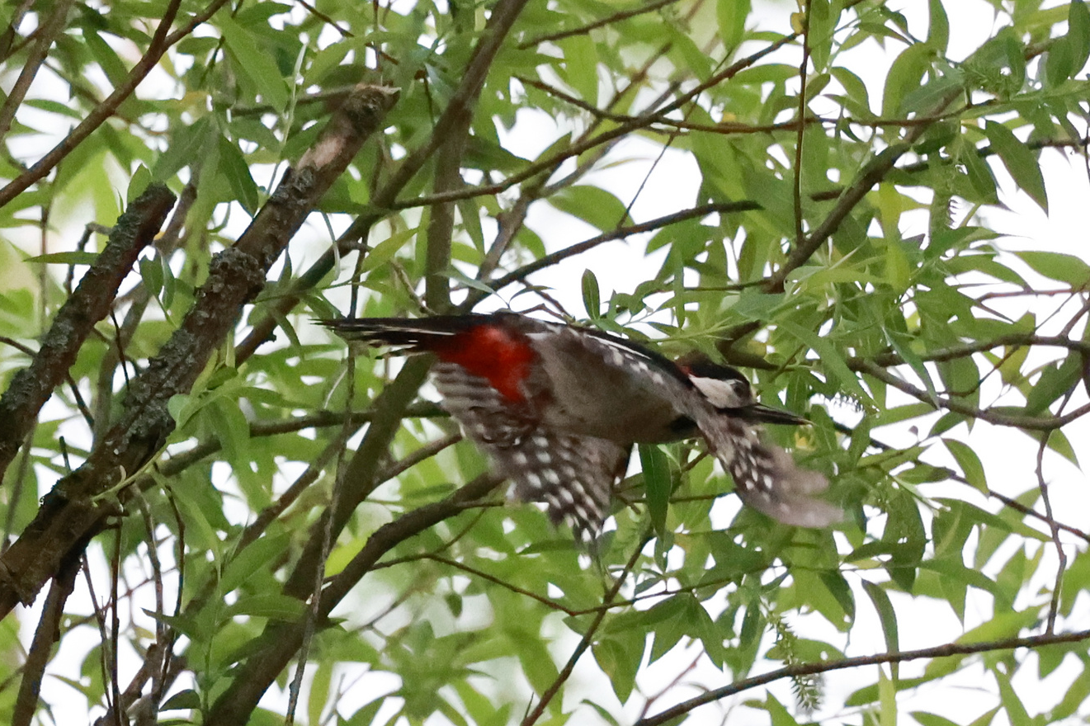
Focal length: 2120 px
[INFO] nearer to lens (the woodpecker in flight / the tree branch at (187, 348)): the tree branch
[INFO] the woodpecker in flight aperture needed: 99mm
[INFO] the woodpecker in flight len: 287mm
